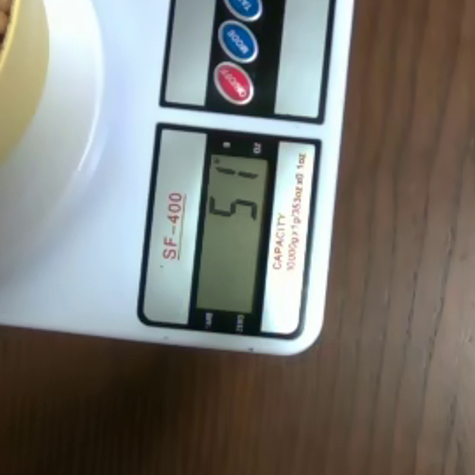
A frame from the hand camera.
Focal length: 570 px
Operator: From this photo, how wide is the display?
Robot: 0.7 in
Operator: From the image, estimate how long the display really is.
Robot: 2.1 in
